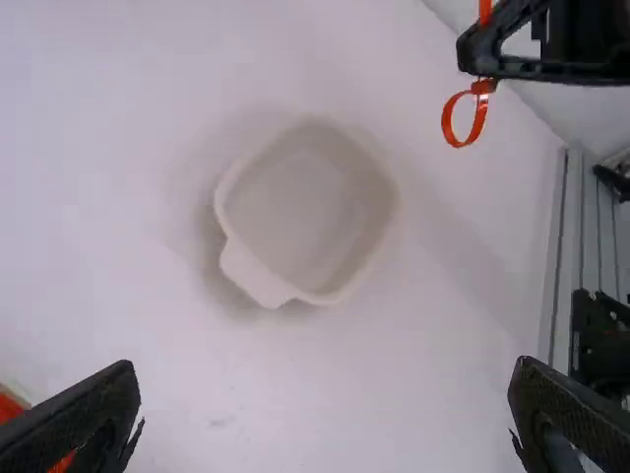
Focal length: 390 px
Prompt: Looking at this photo, is the bowl farther from the camera than the point at <598, 292>? Write 1 for yes and 0 for no. Answer 'N/A' if you can't see it.
Response: 0

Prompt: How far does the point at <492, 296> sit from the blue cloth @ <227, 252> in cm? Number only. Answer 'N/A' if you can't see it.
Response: N/A

